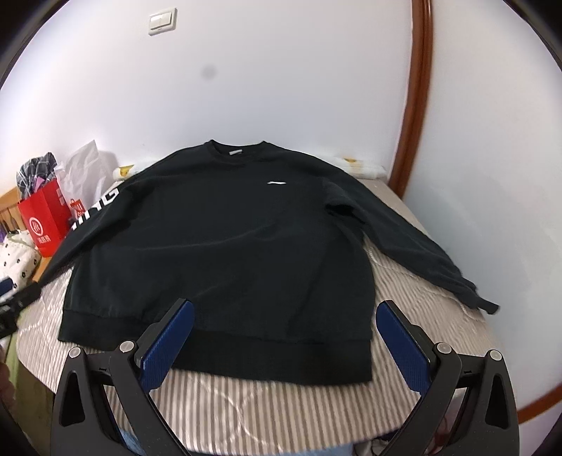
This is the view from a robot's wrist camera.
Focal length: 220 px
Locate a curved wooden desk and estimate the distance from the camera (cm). Not in the image
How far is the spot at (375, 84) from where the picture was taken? 52.7 centimetres
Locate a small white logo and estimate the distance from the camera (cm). (277, 182), 54.6 centimetres
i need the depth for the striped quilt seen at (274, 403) 17.9 centimetres
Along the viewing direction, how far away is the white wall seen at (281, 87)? 52.4 centimetres
